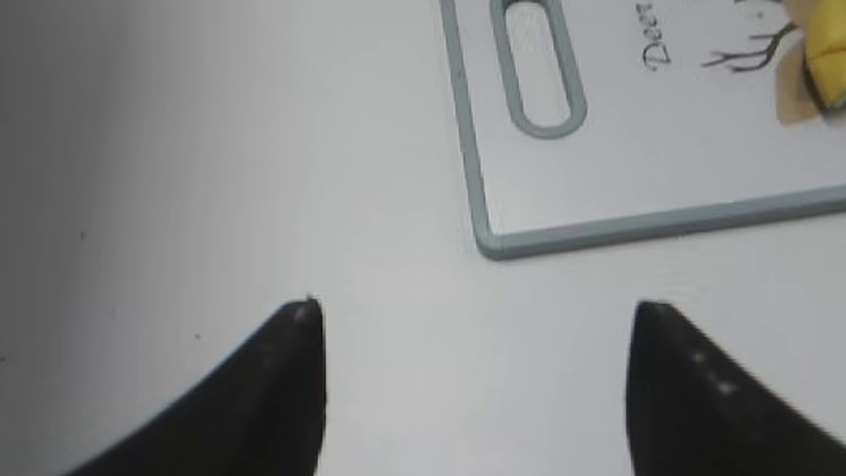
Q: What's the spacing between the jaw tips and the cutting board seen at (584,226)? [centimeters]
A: 24.5 centimeters
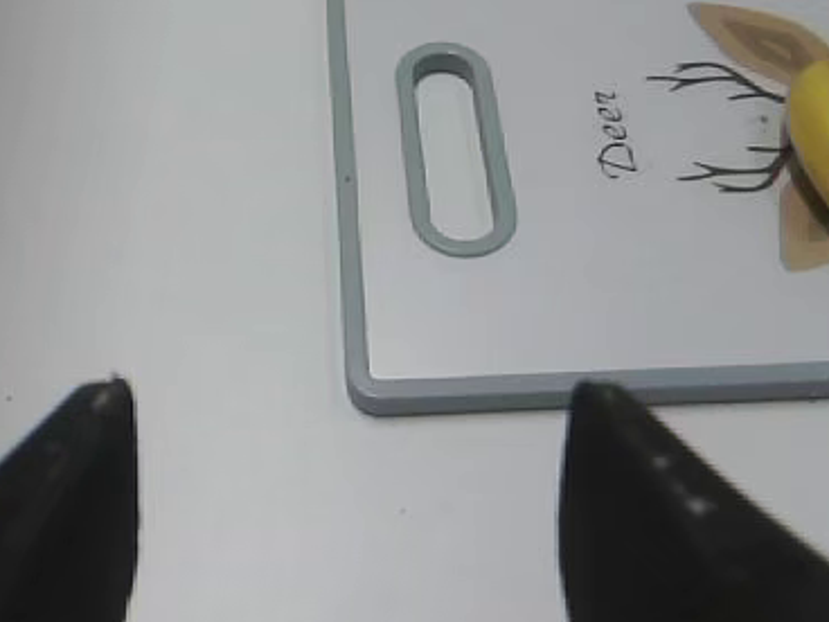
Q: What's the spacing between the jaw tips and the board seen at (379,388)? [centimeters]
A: 25.9 centimeters
